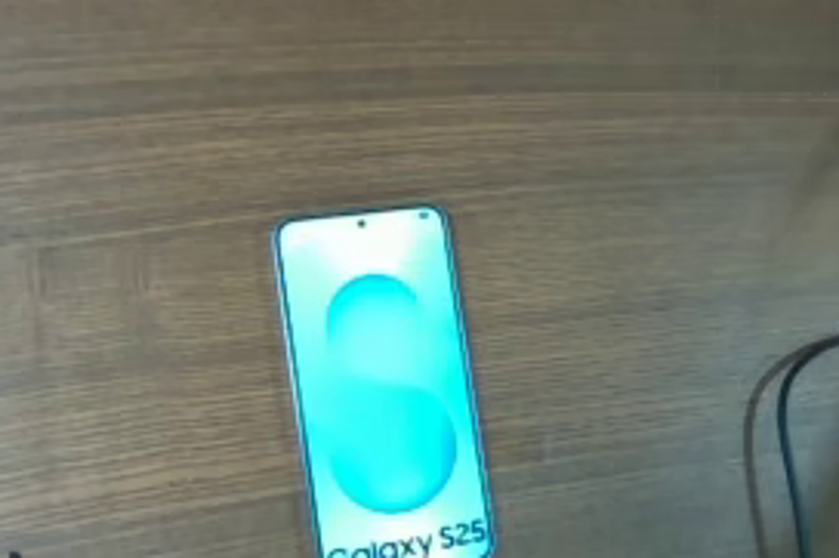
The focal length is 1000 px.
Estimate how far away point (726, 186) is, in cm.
47.0
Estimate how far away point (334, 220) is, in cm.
39.8
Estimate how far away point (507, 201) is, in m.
0.433
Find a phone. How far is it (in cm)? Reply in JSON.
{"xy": [374, 328], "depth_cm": 39.9}
